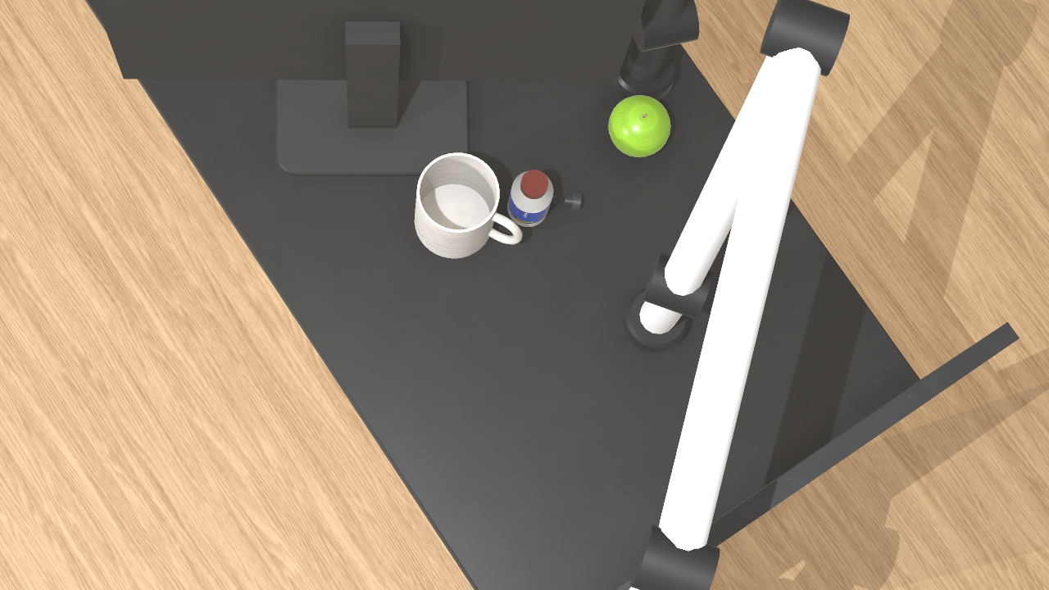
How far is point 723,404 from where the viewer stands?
1567 millimetres

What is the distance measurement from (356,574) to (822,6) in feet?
5.165

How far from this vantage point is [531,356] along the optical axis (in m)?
2.161

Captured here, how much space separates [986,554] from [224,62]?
155.9cm

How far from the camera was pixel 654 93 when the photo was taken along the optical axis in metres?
2.208

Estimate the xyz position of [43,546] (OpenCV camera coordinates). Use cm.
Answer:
(-72.5, 37.9, 289.9)

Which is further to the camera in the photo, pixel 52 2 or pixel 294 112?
pixel 52 2

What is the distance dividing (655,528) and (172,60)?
802 millimetres

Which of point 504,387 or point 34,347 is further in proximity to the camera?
point 34,347

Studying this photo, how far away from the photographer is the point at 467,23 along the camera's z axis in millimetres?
1956

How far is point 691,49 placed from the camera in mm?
3162

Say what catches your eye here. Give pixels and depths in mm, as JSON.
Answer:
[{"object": "bottle", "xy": [530, 198], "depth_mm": 2113}]

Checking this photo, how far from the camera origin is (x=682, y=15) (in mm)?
2052

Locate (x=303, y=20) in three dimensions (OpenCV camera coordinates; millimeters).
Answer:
(-222, -277, 1937)

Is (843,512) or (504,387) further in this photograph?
(843,512)

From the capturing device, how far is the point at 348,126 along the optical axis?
7.180 ft

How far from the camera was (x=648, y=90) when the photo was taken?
2.207 m

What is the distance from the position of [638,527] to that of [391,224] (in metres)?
0.440
